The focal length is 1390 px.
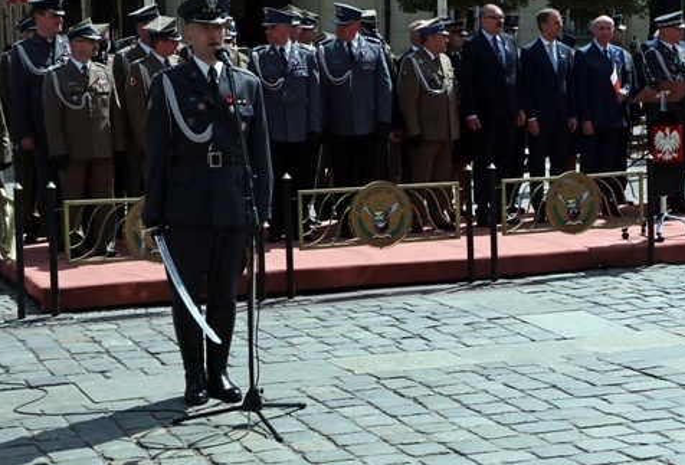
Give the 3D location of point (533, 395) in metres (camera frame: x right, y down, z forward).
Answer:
(1.04, 0.89, 7.62)

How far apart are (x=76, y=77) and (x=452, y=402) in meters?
5.75

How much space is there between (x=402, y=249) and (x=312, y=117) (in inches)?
67.4

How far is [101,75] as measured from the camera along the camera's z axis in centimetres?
1211

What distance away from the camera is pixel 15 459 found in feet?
21.7

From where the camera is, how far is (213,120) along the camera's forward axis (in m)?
7.49

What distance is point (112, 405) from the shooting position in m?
7.63

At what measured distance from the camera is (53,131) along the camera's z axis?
11831 millimetres

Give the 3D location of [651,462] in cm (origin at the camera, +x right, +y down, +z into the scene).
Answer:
(140, 105, 632)

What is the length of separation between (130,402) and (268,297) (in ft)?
10.9

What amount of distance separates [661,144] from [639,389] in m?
5.32

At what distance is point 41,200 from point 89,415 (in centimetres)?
572

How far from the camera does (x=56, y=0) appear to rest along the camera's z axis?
1247 cm

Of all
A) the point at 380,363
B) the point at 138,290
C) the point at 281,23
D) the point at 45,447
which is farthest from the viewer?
the point at 281,23

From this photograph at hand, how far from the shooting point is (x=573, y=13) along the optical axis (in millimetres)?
32189

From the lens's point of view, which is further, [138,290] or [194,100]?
[138,290]

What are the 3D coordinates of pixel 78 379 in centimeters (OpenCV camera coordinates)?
(-156, 87, 828)

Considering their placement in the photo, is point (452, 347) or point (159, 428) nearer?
point (159, 428)

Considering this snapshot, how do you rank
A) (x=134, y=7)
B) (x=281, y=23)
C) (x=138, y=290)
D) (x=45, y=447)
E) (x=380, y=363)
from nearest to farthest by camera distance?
(x=45, y=447)
(x=380, y=363)
(x=138, y=290)
(x=281, y=23)
(x=134, y=7)

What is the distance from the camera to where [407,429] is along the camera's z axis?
22.9 ft

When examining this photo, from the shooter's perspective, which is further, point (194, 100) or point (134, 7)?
point (134, 7)

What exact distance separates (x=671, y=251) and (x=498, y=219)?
1933mm

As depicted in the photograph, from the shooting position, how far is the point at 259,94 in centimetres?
763
